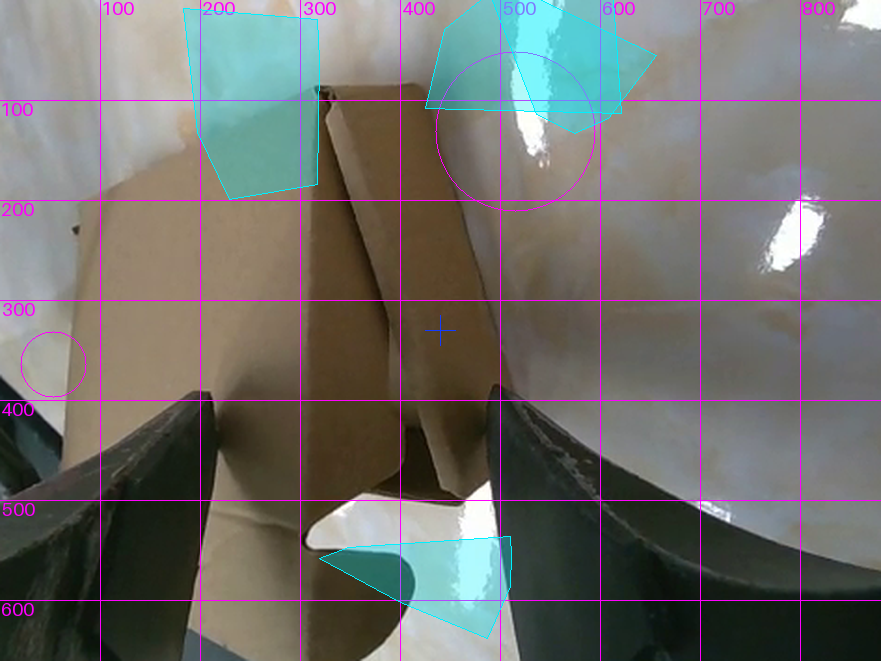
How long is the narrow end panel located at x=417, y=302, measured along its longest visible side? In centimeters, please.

7.9 cm

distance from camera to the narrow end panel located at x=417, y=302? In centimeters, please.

13.8 cm

